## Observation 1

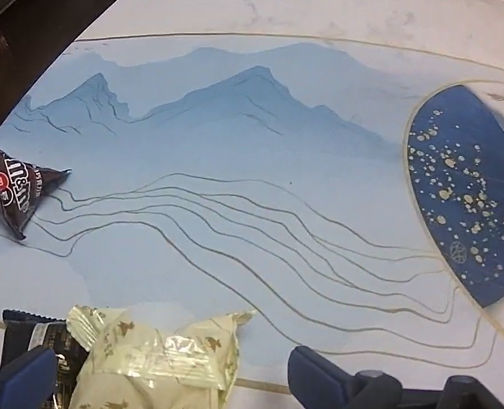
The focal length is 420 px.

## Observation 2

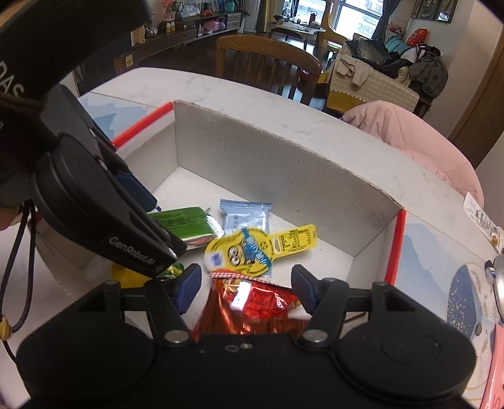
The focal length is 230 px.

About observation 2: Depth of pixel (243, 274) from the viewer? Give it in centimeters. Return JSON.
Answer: {"value_cm": 21.5}
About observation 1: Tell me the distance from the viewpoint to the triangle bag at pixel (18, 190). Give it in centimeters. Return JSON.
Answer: {"value_cm": 21.9}
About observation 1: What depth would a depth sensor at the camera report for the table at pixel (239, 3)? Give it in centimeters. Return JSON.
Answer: {"value_cm": 39.8}
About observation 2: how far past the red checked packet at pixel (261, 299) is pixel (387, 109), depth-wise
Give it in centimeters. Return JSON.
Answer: {"value_cm": 33.8}
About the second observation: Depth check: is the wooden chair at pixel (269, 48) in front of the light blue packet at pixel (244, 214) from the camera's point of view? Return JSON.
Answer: {"value": false}
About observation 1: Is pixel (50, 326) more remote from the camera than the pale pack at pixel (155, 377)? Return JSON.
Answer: {"value": true}
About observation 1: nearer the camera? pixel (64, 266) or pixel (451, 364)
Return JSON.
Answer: {"value": "pixel (451, 364)"}
